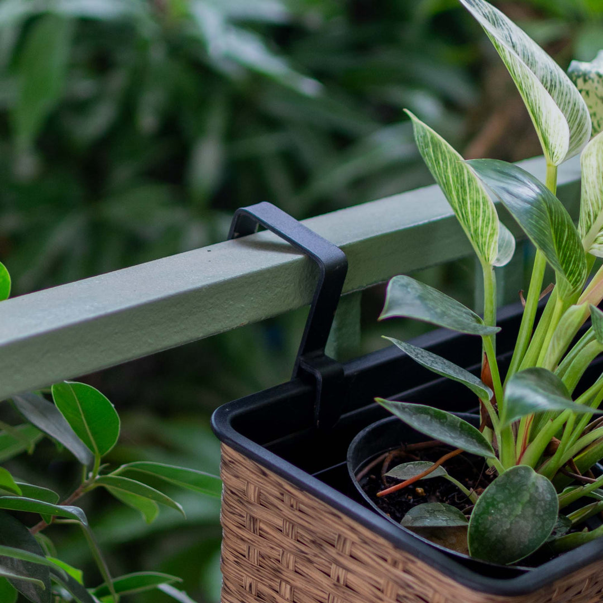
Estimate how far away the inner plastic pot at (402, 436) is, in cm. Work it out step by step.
Edges: (378, 420), (499, 572)
Real size: about 15.3 cm
Apparent size = sqrt((499 - 378)^2 + (572 - 420)^2) = 194 px
Focal length: about 2240 px
Distance from the camera = focal length * real size / apparent size = 2240 * 15.3 / 194 = 176.7 cm
